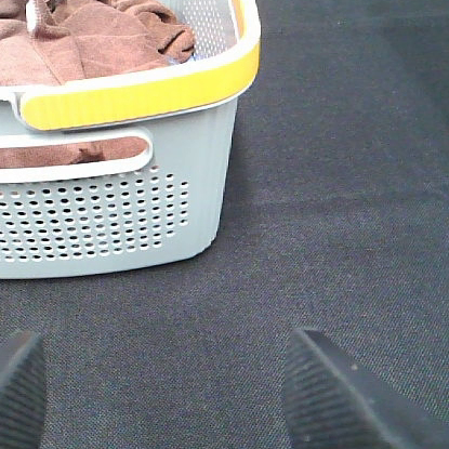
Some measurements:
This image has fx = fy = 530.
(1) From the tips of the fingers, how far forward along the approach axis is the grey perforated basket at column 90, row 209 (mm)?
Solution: Estimated 248mm.
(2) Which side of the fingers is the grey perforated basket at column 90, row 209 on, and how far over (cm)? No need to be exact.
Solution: From here, 5cm left.
